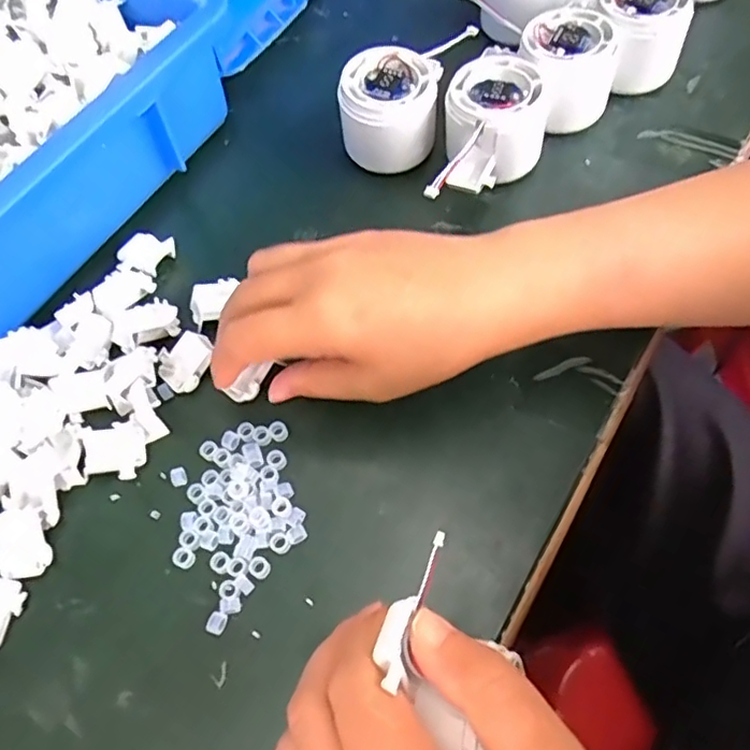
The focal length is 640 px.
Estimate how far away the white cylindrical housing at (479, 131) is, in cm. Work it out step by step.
Edges: (508, 48), (477, 194)
Physical size ≈ 8.8 cm
Apparent size = √((508 − 477)² + (194 − 48)²) = 149 px
Distance from the camera = focal length × physical size ÷ apparent size = 640 × 8.8 ÷ 149 = 37.8 cm
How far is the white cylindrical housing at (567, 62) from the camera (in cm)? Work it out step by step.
Edges: (566, 6), (566, 134)
Physical size ≈ 8.0 cm
Apparent size = 134 − 6 = 128 px
Distance from the camera = focal length × physical size ÷ apparent size = 640 × 8.0 ÷ 128 = 40.0 cm
